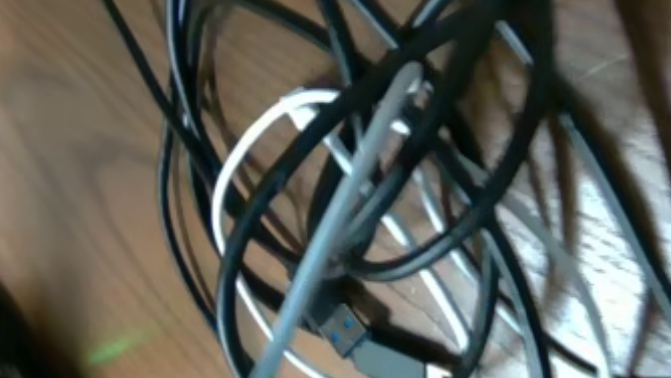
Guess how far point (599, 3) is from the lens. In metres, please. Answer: 0.132 metres
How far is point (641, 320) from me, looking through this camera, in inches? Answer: 5.4 inches
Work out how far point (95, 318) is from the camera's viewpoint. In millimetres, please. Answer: 341 millimetres
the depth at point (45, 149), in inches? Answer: 13.1 inches
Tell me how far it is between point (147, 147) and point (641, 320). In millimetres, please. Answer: 194 millimetres
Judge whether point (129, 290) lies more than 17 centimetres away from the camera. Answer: yes
